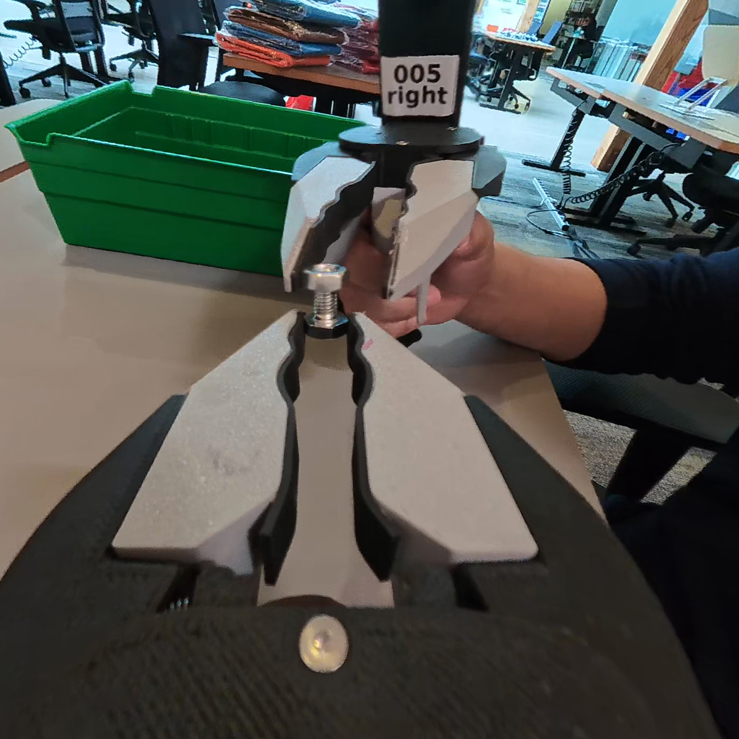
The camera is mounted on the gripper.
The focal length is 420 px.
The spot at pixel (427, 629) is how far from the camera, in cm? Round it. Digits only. 5
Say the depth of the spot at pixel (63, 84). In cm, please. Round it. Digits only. 289
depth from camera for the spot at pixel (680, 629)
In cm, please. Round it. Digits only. 30
